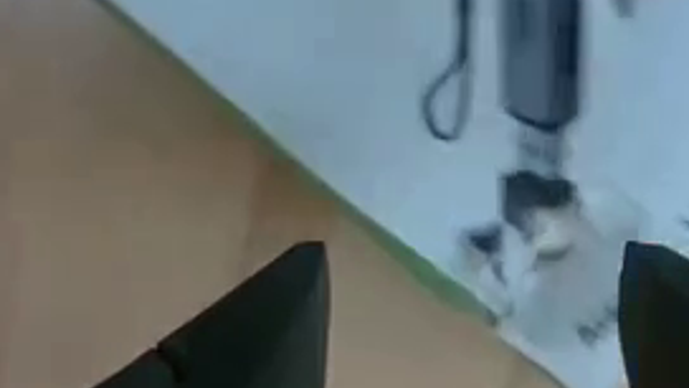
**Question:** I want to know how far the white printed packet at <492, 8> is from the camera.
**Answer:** Estimated at 120 millimeters.

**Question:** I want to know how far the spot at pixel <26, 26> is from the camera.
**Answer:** Estimated at 129 millimeters.

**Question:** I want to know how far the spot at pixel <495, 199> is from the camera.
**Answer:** Estimated at 131 millimeters.

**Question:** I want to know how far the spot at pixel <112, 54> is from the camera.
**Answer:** Estimated at 131 millimeters.

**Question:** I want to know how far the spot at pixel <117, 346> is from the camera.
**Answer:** Estimated at 148 millimeters.

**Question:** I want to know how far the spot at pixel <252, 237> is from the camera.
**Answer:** Estimated at 144 millimeters.

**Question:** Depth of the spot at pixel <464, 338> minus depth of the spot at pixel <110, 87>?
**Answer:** The spot at pixel <464, 338> sits 23 millimeters further back.

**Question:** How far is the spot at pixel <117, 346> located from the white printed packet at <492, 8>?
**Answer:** About 86 millimeters apart.

